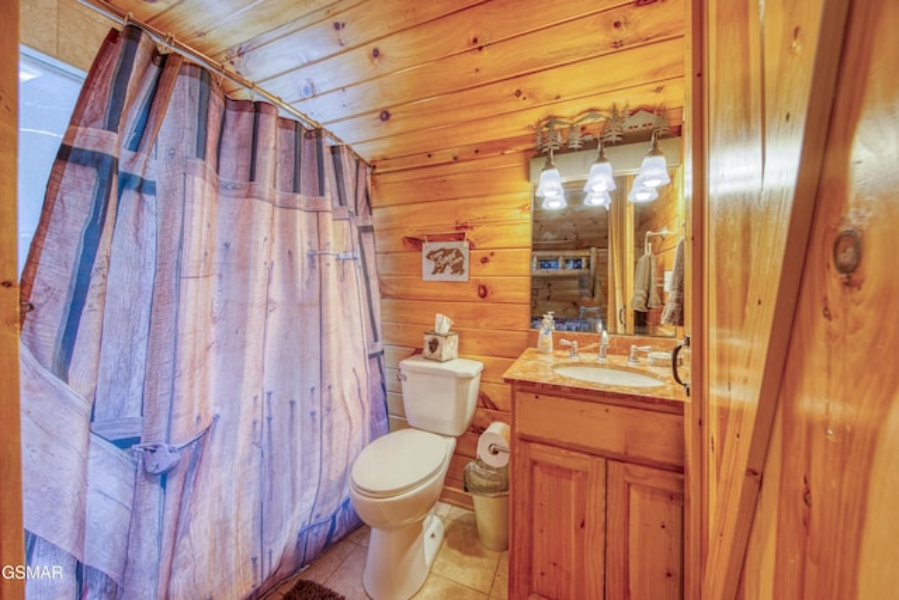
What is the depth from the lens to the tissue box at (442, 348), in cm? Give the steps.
Edge pixels: (422, 346), (458, 346)
Physical size parallel to the image plane ~ 18.9 cm
Apparent size = 458 - 422 = 36 px
Focal length ~ 300 px
Distance from the camera = focal length * physical size / apparent size = 300 * 18.9 / 36 = 157.5 cm
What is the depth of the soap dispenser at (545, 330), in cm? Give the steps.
Edge pixels: (548, 312), (546, 354)
Physical size parallel to the image plane ~ 19.8 cm
Apparent size = sqrt((548 - 546)**2 + (354 - 312)**2) = 42 px
Distance from the camera = focal length * physical size / apparent size = 300 * 19.8 / 42 = 141.4 cm
